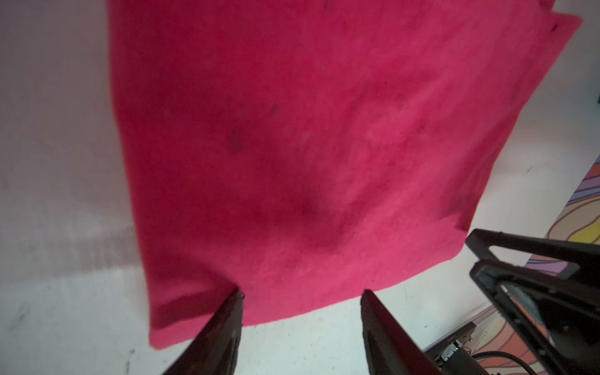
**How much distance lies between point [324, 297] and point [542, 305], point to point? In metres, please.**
0.137 m

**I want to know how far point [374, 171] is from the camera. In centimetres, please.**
10.2 cm

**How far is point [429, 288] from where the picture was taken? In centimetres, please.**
27.0 cm

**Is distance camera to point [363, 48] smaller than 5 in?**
Yes

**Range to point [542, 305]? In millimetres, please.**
131 mm

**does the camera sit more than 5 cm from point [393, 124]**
Yes

